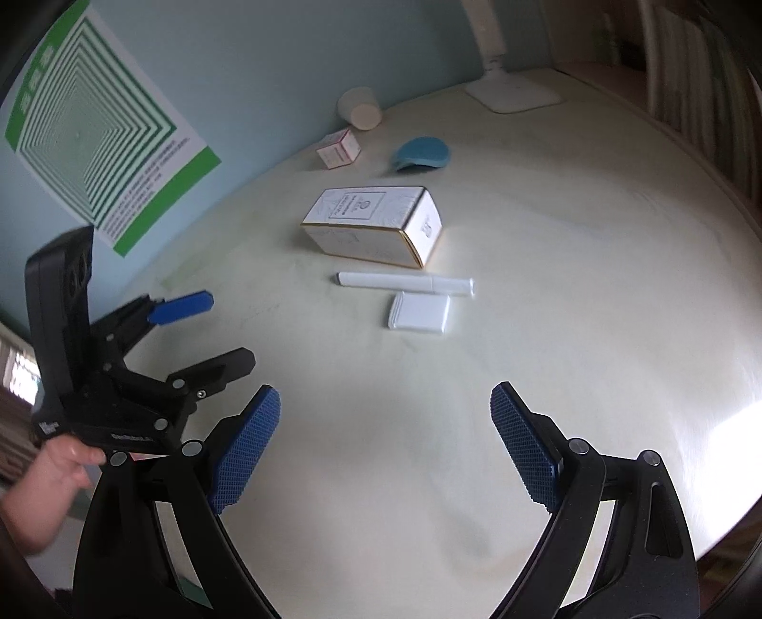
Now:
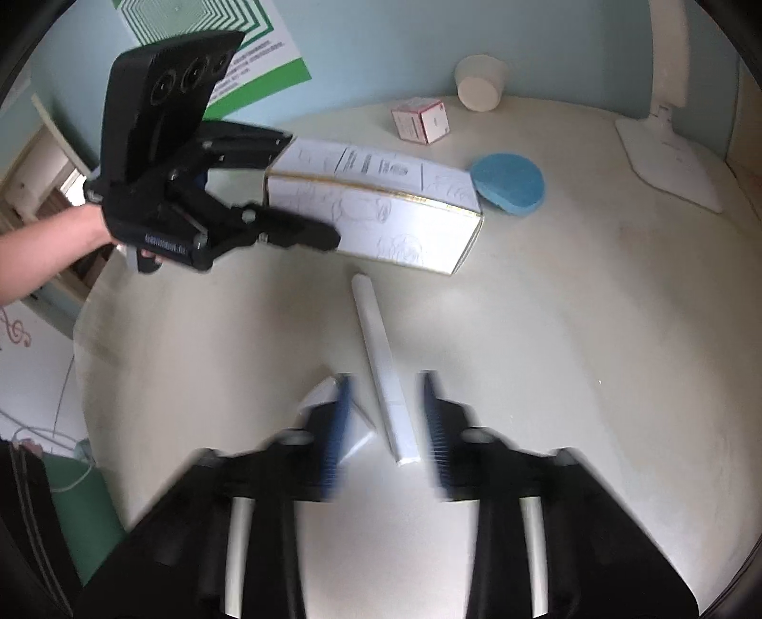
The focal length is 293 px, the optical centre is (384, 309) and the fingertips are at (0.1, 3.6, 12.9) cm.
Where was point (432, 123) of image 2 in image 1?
[349, 146]
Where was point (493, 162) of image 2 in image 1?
[408, 147]
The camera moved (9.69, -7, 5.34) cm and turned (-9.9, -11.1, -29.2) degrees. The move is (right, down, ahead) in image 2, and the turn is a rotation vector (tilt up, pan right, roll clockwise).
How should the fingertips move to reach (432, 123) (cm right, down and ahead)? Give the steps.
Same point in image 1: (349, 146)
Lens distortion: large, but it mostly cancels out here
With the camera's turn undone = (349, 146) rotated by (9.9, 11.1, 29.2) degrees = (514, 88)
Shift in x = 514 - 432 = 82 px
Pixels from centre = 514 - 384 = 130 px
Depth = (focal length * move right - pixels from centre * move ahead) / shift = (293 * 9.69 - 130 * 5.34) / 82 = (2839.17 - 694.2) / 82 = 2144.97 / 82 = 26.2 cm
Right of the camera ≈ 5.0 cm
Down from the camera ≈ -19.7 cm
From the fingertips = (right, down, depth) - fingertips = (5.0, -19.7, 26.2) - (0.1, 3.6, 12.9) = (4.9, -23.3, 13.3) cm
Between the fingers? no
